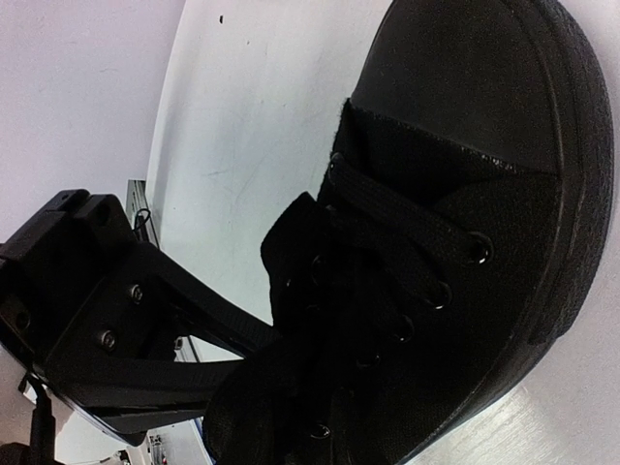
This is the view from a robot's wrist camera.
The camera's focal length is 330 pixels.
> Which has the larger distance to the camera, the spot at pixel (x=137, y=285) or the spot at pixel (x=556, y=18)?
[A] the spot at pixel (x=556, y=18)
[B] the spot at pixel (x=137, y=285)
[B]
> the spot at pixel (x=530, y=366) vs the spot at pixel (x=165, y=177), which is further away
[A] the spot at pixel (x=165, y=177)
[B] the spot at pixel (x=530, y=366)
[A]
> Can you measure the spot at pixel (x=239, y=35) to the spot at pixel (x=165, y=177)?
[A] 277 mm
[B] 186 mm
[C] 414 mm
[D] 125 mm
[A]
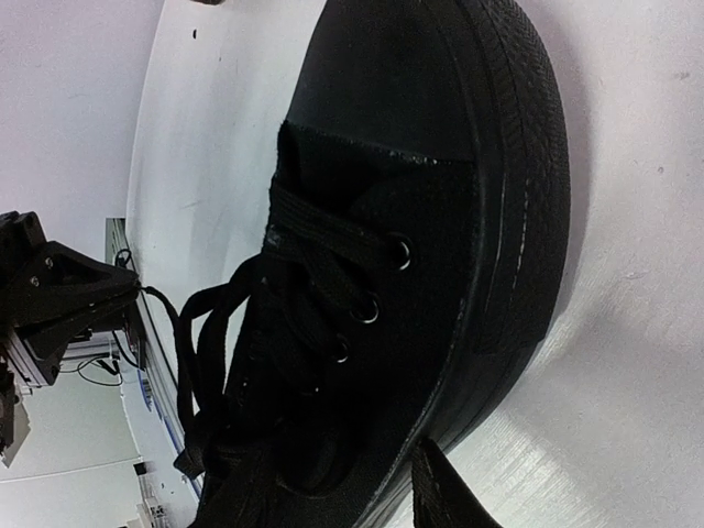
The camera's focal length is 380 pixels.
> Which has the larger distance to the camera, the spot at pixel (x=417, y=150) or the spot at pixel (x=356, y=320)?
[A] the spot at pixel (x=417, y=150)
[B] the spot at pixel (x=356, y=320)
[B]
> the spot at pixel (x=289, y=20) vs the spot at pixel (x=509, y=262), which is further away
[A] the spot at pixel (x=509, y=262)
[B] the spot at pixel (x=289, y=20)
[B]
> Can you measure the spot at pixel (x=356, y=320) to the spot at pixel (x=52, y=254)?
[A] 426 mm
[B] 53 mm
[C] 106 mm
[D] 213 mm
[D]
